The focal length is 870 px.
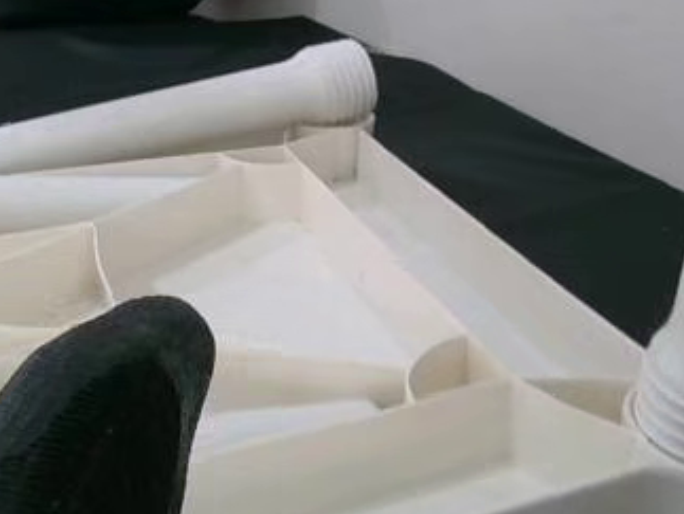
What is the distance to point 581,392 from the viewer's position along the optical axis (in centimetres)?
31.4

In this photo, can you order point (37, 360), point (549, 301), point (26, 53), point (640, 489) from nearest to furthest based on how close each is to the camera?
1. point (37, 360)
2. point (640, 489)
3. point (549, 301)
4. point (26, 53)

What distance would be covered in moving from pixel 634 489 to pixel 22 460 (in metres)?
0.245

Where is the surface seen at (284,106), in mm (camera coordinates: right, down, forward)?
(-35, -95, 551)

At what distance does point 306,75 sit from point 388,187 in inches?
3.52

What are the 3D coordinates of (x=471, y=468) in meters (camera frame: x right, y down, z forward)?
(0.046, 0.075, 0.307)

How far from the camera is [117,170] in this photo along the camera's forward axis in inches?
19.05

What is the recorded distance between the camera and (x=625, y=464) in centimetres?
28.0

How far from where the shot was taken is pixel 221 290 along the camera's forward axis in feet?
1.417

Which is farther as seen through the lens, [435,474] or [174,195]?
[174,195]

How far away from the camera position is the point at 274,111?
550 millimetres

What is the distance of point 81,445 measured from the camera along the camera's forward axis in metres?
0.073

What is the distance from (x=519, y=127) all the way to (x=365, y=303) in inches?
14.33

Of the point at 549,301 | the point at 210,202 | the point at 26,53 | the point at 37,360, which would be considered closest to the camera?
the point at 37,360

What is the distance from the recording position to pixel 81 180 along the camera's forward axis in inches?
18.45

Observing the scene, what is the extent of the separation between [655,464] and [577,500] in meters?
0.031

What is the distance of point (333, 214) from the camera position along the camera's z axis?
46.5 cm

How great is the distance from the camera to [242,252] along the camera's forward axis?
0.474 meters

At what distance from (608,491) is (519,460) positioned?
45 millimetres

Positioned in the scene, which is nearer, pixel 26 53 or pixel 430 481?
pixel 430 481

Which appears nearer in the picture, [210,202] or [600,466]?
[600,466]

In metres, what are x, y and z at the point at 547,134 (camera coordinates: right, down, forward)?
(0.172, -0.103, 0.711)

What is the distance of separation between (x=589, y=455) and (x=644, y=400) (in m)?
0.027
